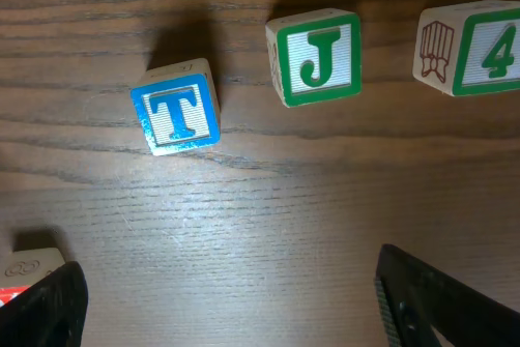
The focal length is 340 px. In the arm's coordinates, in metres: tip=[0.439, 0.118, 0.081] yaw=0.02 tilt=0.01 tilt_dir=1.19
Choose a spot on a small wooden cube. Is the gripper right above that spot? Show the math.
Small wooden cube: at (174, 94)
Spot straight below the gripper: (221, 156)
Gap right in the image ~ -0.018 m
Gap up in the image ~ 0.040 m
Image right, in the arm's axes = (cos(yaw), sin(yaw)) = (cos(0.02), sin(0.02)) = (1.000, 0.020)
Image up, in the arm's axes = (-sin(yaw), cos(yaw)) = (-0.020, 1.000)
Move = gap right * image right + gap up * image up = -0.018 * (1.000, 0.020) + 0.040 * (-0.020, 1.000) = (-0.019, 0.040) m
Target = tip + move = (0.439, 0.118) + (-0.019, 0.040) = (0.420, 0.158) m
Length of the move = sqrt((-0.019)**2 + 0.040**2) = 0.044 m
Lined up (within 0.02 m)? 0.044 >= 0.02, so no
